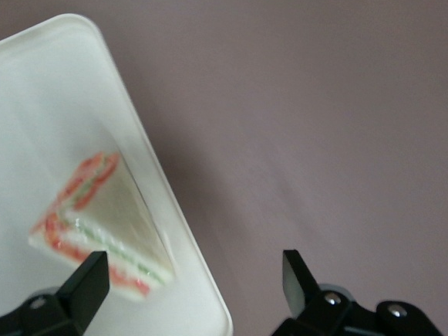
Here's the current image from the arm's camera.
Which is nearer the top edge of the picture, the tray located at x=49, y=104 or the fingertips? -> The tray located at x=49, y=104.
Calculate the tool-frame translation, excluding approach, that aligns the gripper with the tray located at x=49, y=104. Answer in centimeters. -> Left: 16.4 centimetres / up: 8.1 centimetres.
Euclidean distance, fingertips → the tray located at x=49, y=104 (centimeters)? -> 24.4 centimetres.
